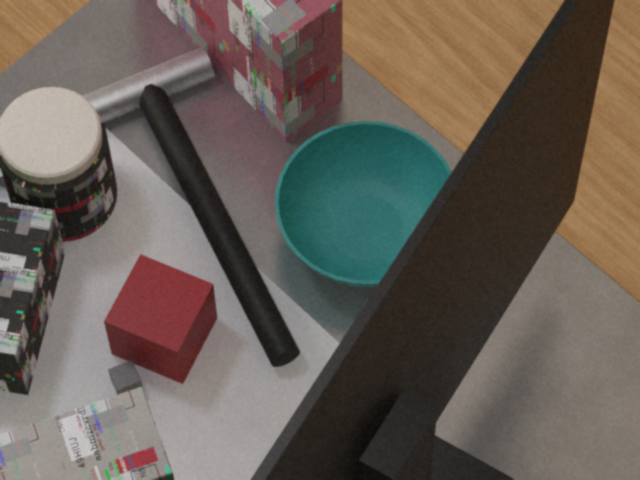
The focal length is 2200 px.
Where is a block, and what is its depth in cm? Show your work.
Pixel: (125, 377)
Edge pixels: (112, 383), (137, 373)
Size in pixels = √((137 - 112)² + (383 - 373)²) = 27 px
True size ≈ 2.1 cm
Depth = focal length · true size / size in pixels = 2200 · 2.1 / 27 = 171.1 cm
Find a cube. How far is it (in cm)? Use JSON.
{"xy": [161, 318], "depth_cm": 166.0}
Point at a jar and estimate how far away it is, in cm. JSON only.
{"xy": [58, 159], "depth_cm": 166.7}
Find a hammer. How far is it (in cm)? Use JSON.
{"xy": [199, 187], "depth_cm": 175.1}
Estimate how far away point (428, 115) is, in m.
2.507
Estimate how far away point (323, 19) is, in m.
1.680
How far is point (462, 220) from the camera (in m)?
1.311
